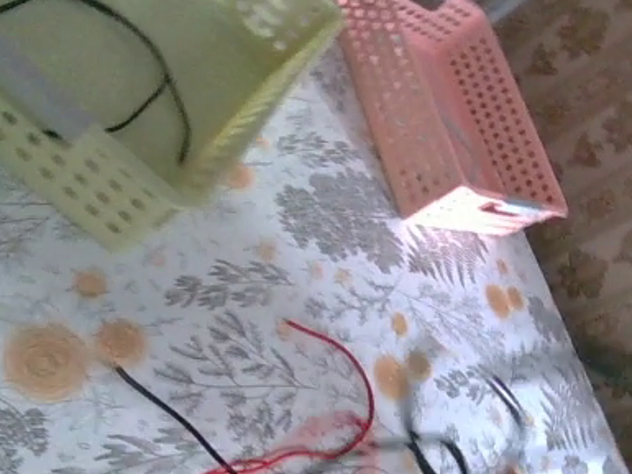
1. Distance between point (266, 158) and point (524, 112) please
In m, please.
about 0.361 m
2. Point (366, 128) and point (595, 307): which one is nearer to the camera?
point (366, 128)
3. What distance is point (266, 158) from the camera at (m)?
about 0.533 m
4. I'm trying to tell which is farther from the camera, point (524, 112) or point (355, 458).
point (524, 112)
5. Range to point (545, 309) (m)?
about 0.736 m
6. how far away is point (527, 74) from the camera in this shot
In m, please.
about 0.864 m
